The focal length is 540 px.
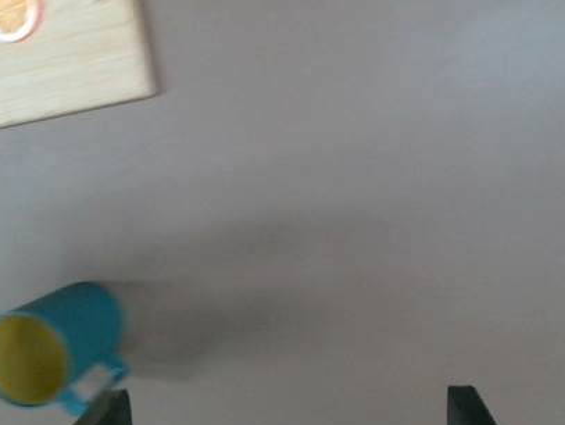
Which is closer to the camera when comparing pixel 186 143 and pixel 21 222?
pixel 186 143

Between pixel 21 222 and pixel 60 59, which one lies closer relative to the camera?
pixel 60 59

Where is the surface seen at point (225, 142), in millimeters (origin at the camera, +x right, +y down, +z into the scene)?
(-50, -63, 485)

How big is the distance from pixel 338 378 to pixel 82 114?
339 mm

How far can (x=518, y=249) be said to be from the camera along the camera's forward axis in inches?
17.68

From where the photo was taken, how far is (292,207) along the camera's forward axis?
0.483 m

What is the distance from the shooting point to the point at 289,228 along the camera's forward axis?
486mm

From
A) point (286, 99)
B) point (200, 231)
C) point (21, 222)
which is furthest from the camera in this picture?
point (21, 222)

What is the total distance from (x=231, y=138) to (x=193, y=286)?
0.143 metres

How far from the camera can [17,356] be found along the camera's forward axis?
48.8 cm

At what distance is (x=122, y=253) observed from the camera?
52.1cm

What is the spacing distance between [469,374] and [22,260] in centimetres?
43.7

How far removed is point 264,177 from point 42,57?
0.223 m

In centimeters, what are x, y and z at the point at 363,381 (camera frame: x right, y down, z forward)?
(7.5, 15.6, 49.4)

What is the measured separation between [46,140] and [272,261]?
9.46 inches

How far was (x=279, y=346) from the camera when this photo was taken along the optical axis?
1.655 feet

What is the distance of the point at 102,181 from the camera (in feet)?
1.685

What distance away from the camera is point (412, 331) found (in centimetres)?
47.8

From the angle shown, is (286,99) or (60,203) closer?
(286,99)

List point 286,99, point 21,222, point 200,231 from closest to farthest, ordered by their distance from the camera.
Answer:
point 286,99, point 200,231, point 21,222

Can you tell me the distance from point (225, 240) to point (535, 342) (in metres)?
0.291

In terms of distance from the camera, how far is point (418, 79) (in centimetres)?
44.5

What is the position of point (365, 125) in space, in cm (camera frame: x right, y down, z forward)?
(7.2, -7.5, 45.9)
